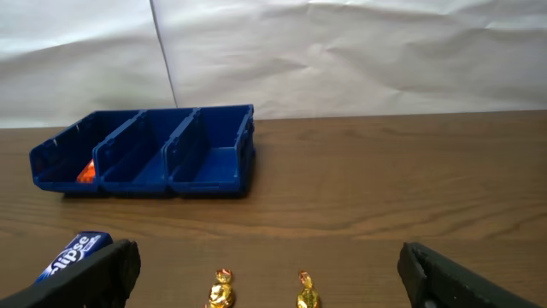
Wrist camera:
Of the spot at pixel <302, 25> and the spot at pixel <472, 285>, the more remote from the camera is the spot at pixel <302, 25>.
The spot at pixel <453, 145> and the spot at pixel <144, 171> are 50.6 centimetres apart.
Relative to the camera, the spot at pixel <144, 171> is deeper than the spot at pixel <100, 171> by 7.6 centimetres.
The distance between the lens and the spot at pixel <453, 145> is 46.1 centimetres.
Measured from the camera, the farther of the spot at pixel <508, 156> and the spot at pixel <329, 215> is the spot at pixel <508, 156>.
Going straight from the spot at pixel <472, 285> to the spot at pixel <329, 215> covers 27.8 centimetres.
A string stretched from the spot at pixel <508, 156> to the spot at pixel <302, 25> would measure 39.4 centimetres.
